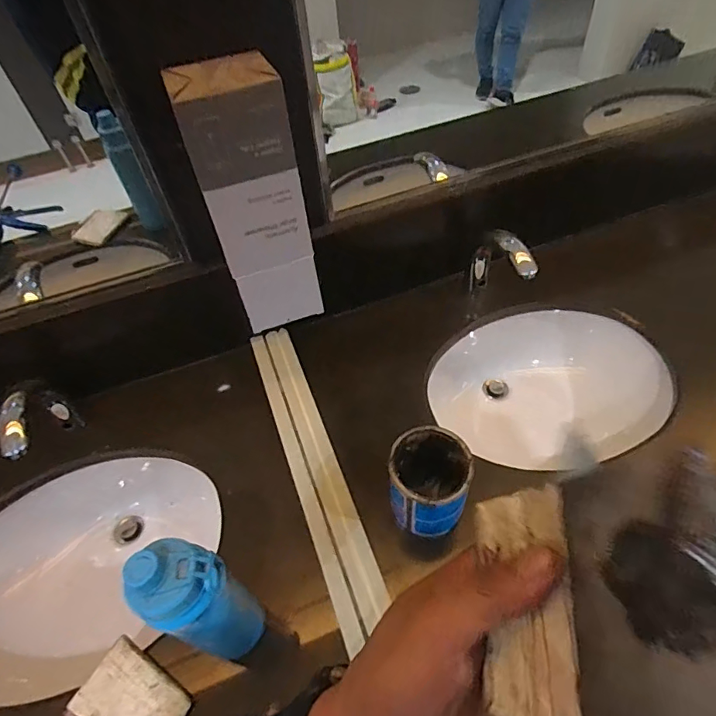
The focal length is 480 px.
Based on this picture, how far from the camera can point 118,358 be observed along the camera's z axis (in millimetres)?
847

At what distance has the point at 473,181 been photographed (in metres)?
0.92

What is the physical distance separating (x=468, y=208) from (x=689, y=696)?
90.1 centimetres

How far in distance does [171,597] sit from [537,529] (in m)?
0.36

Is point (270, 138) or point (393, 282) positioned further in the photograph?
point (393, 282)

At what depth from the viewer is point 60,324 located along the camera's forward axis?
2.534ft

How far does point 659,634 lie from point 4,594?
0.98 m

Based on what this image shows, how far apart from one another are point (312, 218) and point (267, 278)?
0.479 feet

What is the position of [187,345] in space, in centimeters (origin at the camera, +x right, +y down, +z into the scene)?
(-31.9, -2.4, 89.9)

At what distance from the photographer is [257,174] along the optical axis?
0.60 meters

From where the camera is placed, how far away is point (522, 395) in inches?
40.94

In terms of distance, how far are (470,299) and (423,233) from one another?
0.17m

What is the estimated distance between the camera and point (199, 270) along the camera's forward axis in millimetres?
820

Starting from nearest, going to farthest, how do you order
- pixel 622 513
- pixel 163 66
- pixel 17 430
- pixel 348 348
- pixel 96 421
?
pixel 622 513 → pixel 163 66 → pixel 17 430 → pixel 96 421 → pixel 348 348

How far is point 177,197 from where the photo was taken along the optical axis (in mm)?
723

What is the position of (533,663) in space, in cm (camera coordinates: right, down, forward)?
(6.8, 11.9, 18.8)

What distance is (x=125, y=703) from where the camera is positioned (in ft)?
1.90

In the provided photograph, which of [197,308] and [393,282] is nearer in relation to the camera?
[197,308]

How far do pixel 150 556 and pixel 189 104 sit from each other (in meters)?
0.45

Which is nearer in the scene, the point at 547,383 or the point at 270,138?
the point at 270,138

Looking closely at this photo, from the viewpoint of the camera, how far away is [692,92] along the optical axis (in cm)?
150.7

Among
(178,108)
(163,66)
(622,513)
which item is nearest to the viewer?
(622,513)

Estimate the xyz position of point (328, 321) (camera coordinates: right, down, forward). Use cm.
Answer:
(-6.0, -7.4, 99.1)
